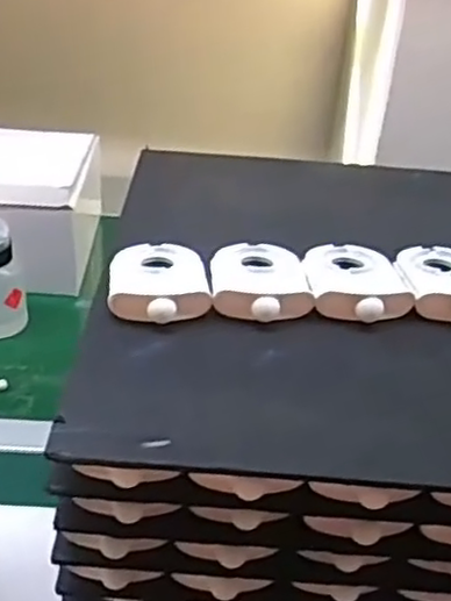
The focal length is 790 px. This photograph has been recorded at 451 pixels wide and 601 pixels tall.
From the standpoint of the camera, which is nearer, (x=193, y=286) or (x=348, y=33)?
(x=193, y=286)

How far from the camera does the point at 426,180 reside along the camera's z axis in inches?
25.58

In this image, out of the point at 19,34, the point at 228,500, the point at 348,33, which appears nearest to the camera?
the point at 228,500

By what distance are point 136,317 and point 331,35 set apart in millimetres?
1420

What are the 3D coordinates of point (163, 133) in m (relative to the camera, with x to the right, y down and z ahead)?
(-0.156, -0.413, 1.998)

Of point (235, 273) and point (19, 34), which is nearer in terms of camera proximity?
point (235, 273)

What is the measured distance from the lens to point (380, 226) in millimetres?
655

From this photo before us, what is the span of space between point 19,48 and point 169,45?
1.549ft

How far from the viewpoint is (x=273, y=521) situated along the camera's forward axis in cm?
39.1

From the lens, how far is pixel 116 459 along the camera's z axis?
0.36 meters

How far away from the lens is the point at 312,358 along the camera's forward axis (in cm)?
44.2

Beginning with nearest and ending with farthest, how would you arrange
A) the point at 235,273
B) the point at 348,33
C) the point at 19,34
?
1. the point at 235,273
2. the point at 348,33
3. the point at 19,34

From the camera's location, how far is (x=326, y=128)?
184.9cm

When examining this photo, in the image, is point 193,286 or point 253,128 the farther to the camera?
point 253,128

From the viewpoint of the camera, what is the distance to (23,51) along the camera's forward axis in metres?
2.11

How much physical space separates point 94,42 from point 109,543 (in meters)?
1.78

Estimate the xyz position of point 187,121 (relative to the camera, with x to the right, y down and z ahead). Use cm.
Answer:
(-9.3, -43.2, 195.6)

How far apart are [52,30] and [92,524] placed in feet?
6.07

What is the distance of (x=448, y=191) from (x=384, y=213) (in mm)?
53

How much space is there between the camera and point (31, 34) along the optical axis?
6.757ft

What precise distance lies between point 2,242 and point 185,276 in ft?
1.20

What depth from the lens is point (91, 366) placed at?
16.36 inches

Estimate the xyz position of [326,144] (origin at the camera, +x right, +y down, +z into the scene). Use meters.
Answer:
(0.233, -0.359, 1.872)
